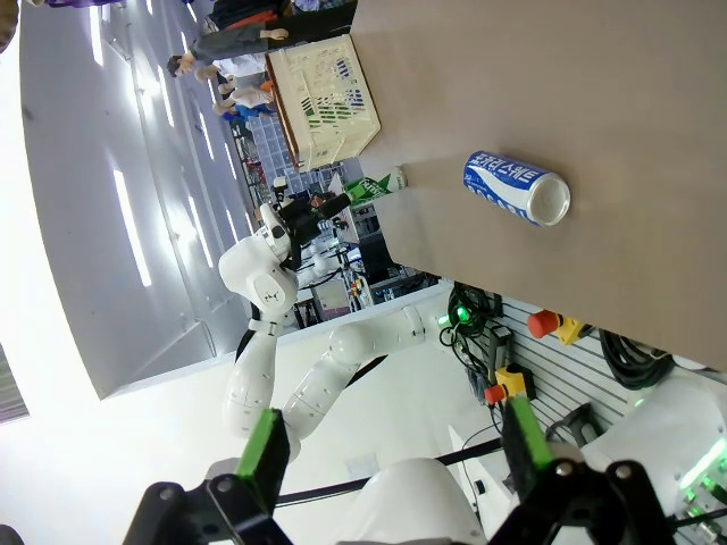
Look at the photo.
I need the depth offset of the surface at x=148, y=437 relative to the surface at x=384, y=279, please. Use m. about -0.97m
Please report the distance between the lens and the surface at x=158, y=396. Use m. about 1.60m
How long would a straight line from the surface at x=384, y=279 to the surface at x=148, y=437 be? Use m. about 1.65m
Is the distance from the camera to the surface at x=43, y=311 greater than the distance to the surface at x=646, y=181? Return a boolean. true
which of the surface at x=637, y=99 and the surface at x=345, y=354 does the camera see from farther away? the surface at x=345, y=354
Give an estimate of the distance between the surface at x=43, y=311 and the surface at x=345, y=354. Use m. about 1.71m
